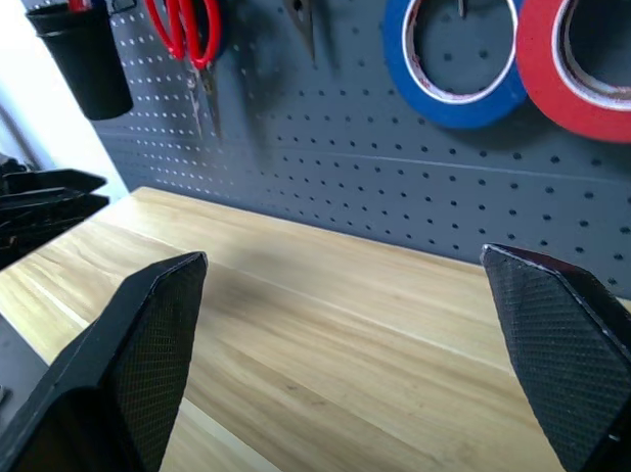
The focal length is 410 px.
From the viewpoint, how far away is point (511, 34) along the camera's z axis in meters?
0.253

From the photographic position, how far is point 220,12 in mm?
383

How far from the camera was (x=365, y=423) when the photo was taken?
0.920ft

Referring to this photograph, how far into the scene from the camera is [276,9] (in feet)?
1.134

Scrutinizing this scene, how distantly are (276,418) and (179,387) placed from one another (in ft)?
0.792

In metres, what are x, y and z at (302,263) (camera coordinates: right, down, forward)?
(-0.015, 0.029, 0.438)

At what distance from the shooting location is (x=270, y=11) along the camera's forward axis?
1.150ft

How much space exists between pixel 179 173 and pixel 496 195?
497 millimetres

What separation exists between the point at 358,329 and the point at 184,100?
0.369 m

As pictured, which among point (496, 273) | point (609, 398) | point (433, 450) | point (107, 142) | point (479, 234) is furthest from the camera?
point (107, 142)

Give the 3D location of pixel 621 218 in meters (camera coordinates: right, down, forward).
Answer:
(0.217, -0.013, 0.289)

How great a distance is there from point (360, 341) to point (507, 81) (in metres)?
0.221

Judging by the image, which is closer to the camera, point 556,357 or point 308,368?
point 556,357

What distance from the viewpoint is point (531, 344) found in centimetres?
8.3

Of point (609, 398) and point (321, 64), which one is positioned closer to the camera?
point (609, 398)

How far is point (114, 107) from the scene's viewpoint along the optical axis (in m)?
0.480

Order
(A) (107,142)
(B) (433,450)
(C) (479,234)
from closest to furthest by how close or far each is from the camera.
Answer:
(B) (433,450), (C) (479,234), (A) (107,142)

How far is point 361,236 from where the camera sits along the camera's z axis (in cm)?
46.9

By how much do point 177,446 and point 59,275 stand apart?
37.6 centimetres

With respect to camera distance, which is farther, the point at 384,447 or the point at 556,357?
the point at 384,447

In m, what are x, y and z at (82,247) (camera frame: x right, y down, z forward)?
(-0.359, 0.018, 0.609)

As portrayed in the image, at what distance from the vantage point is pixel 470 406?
0.271 metres

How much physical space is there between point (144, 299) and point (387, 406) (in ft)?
0.841
